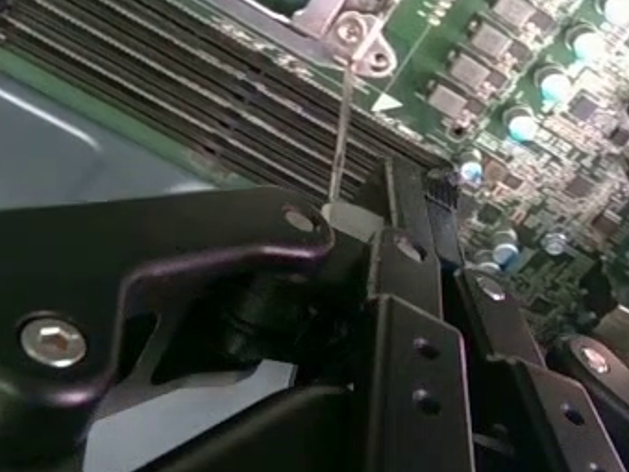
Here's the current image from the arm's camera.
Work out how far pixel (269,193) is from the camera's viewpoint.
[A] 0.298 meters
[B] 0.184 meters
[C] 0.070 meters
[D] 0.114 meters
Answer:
D
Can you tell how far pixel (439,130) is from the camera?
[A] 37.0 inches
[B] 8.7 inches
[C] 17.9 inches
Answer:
B
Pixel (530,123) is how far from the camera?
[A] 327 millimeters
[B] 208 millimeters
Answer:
B
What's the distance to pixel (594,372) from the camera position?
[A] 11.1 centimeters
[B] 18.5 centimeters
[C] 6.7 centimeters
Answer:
A
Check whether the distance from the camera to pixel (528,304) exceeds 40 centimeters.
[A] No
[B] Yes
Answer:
A
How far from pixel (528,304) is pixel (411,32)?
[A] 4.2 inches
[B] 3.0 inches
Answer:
A
